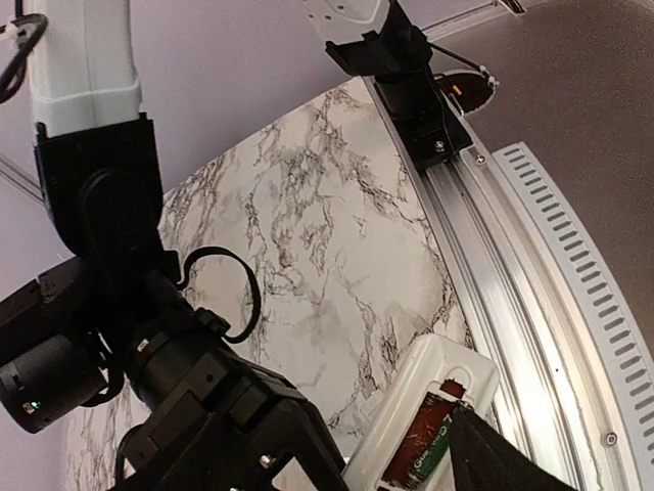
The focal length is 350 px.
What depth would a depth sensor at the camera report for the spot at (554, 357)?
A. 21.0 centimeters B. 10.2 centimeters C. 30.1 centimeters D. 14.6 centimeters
A
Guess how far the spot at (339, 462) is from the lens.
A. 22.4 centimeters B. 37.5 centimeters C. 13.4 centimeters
C
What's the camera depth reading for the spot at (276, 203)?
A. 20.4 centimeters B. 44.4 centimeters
B
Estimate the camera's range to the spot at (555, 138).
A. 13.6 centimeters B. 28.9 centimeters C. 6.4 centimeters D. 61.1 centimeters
B
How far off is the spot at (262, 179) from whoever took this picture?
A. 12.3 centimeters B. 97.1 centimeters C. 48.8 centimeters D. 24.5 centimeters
C
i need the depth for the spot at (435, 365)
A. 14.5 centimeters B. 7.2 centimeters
A
